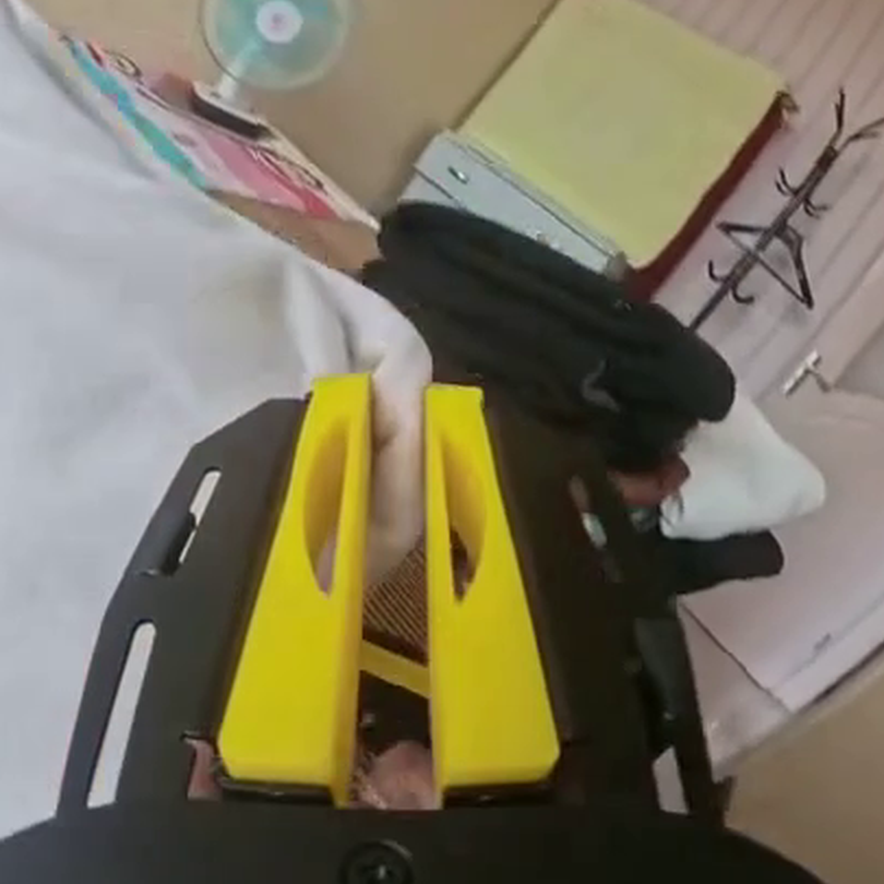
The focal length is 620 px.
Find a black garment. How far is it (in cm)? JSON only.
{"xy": [509, 319], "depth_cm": 57.1}
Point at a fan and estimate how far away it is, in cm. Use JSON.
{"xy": [269, 20], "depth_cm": 136.2}
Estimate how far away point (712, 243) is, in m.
2.290
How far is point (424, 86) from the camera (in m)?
2.296
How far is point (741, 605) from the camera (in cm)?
238.4
